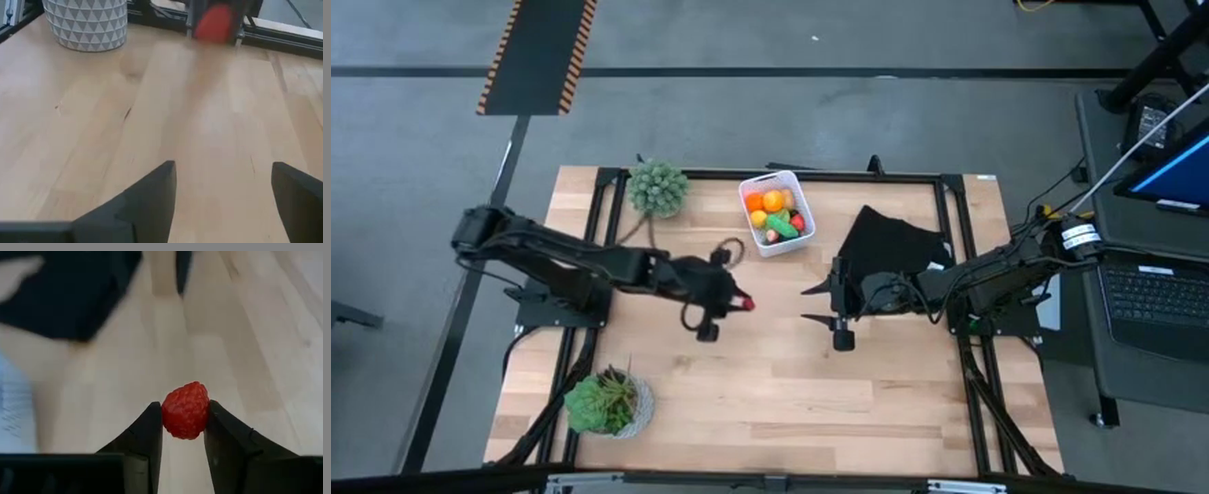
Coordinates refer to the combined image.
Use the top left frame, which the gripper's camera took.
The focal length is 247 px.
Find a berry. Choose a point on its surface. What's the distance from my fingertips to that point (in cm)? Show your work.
Where the fingertips would meet: at (220, 176), depth ≈ 10.9 cm
Berry: at (214, 23), depth ≈ 17.1 cm
Forward = object depth - fingertip depth = 17.1 - 10.9 = 6.2 cm
Right of the fingertips ≈ 0.2 cm
Down from the fingertips ≈ -9.6 cm
Total distance = √(forward² + right² + down²) = √(6.2² + 0.2² + (-9.6)²) = 11.4 cm
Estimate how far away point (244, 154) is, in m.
0.315
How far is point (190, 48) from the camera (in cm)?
49.0
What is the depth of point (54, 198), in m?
0.231
